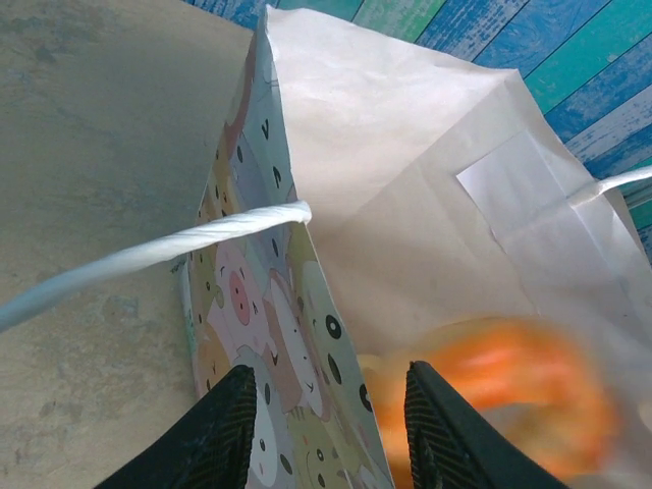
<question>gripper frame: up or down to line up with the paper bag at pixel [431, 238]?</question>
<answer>down</answer>
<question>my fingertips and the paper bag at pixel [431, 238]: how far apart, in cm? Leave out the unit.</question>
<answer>15.8</answer>
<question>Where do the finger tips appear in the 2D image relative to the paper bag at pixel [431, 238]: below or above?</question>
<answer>below</answer>
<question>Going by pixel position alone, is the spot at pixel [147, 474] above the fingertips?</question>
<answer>no</answer>
